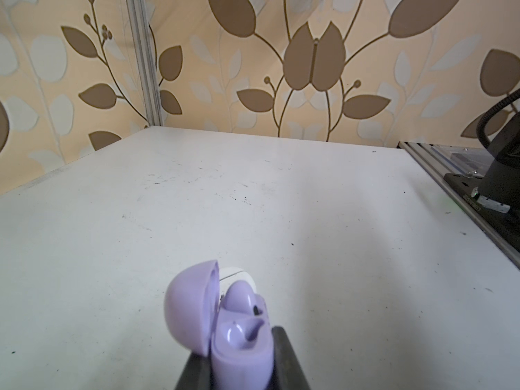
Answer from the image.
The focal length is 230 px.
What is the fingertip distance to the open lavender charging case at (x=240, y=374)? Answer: 2.7 cm, roughly.
